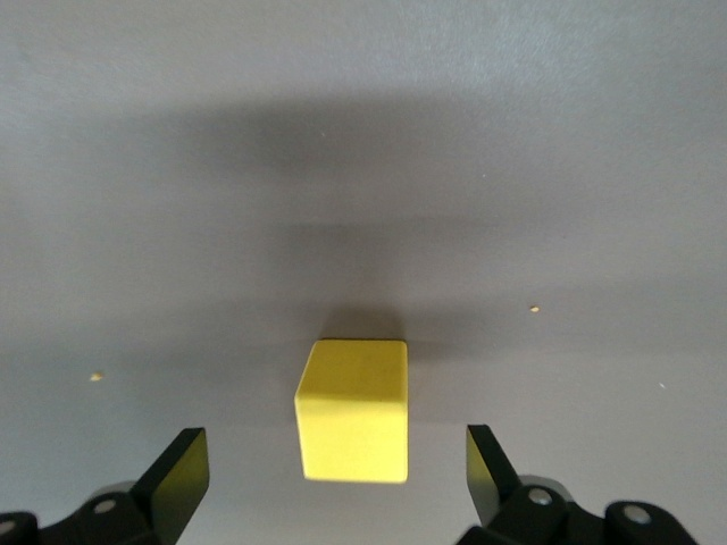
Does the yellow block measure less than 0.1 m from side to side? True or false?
true
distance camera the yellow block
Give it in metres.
0.188 m
